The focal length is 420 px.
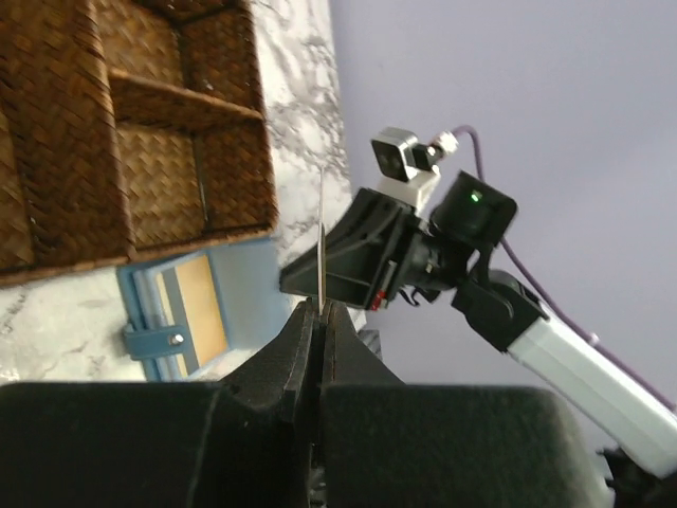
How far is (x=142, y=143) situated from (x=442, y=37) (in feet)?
1.83

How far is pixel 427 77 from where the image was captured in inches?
27.45

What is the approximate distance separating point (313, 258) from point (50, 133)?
0.644ft

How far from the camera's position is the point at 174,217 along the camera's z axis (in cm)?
34.1

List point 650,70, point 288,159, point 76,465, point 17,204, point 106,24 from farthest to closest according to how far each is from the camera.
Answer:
point 650,70 > point 288,159 > point 106,24 > point 17,204 > point 76,465

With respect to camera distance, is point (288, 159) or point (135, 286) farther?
point (288, 159)

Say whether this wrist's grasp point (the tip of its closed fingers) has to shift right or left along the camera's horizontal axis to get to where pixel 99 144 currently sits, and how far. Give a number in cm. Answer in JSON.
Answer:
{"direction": "left", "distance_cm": 11.3}

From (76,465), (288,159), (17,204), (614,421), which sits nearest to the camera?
(76,465)

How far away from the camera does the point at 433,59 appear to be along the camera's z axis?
689mm

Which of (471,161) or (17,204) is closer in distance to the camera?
(17,204)

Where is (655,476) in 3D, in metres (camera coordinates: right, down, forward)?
(0.295, 0.205, 0.386)

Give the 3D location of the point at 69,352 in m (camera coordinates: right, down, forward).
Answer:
(-0.169, 0.058, 0.254)

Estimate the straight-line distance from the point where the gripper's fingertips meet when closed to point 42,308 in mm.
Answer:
192

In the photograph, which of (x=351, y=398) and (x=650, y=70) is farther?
(x=650, y=70)

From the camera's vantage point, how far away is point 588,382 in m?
0.40

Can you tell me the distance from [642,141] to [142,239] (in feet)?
2.22

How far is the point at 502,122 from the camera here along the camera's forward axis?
66.7cm

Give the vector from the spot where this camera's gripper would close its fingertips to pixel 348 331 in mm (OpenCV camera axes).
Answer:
(8, 1, -37)

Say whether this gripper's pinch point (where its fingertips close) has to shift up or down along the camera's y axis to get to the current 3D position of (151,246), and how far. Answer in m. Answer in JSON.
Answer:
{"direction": "up", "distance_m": 0.028}

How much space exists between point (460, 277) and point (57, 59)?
0.36 m

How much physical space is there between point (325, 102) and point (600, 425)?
22.30 inches

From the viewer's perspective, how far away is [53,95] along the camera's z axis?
8.31 inches

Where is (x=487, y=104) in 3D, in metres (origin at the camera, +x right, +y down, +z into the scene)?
(0.236, -0.252, 0.671)

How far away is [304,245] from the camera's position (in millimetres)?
564

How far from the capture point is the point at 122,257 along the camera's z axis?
0.20 metres

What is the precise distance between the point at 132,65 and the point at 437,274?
0.32 metres

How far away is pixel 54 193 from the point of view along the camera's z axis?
222 mm
